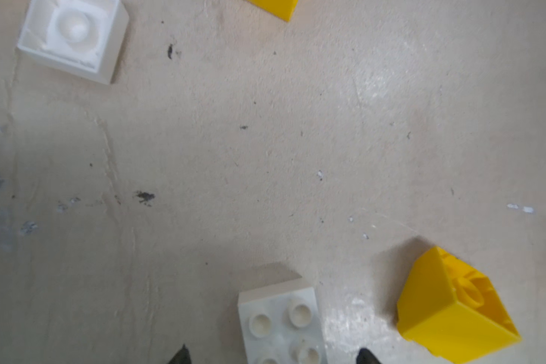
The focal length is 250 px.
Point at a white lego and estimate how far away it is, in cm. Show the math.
Pixel: (278, 310)
Edges: (244, 340), (320, 325)
Size in the image = sqrt((320 - 244)^2 + (340 - 325)^2) = 77 px
Actual size: about 3.1 cm
Distance = focal length * actual size / size in the image = 250 * 3.1 / 77 = 10.1 cm
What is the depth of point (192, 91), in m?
0.12
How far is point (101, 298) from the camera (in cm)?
11.2
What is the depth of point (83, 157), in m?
0.11
